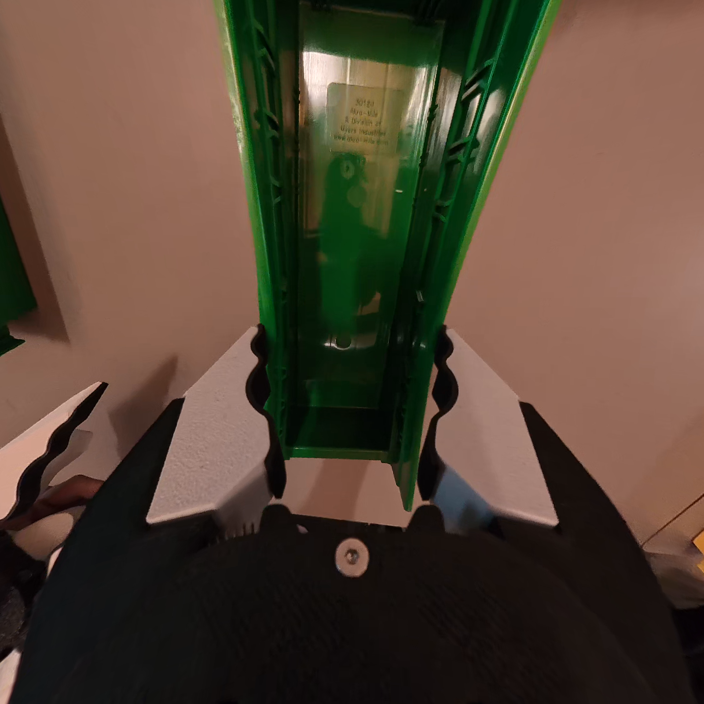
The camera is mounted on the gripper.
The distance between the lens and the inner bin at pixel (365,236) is 0.183 metres.
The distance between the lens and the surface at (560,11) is 0.179 metres.
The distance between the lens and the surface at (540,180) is 0.222 metres.
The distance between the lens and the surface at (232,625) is 0.042 metres.
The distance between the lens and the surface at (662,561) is 0.694 metres.
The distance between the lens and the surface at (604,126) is 0.206 metres.
